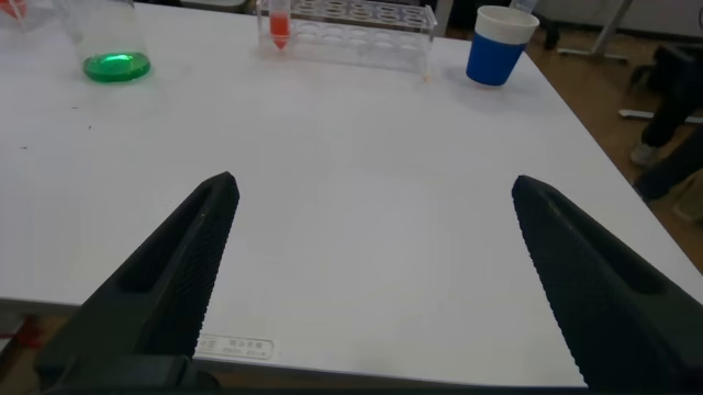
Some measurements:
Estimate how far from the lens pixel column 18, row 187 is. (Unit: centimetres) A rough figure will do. Pixel column 18, row 187 has a depth from the camera of 29 centimetres.
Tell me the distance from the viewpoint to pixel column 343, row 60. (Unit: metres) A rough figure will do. The depth of pixel column 343, row 60 is 0.52 metres.
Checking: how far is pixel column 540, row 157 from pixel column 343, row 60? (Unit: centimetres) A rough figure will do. Going straight from pixel column 540, row 157 to pixel column 343, row 60 covers 30 centimetres.
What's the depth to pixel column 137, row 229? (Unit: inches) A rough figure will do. Measured from the camera, pixel column 137, row 229 is 10 inches away.
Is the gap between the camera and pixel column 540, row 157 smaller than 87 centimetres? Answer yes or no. Yes.
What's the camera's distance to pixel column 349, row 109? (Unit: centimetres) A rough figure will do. The distance from the camera to pixel column 349, row 109 is 43 centimetres.
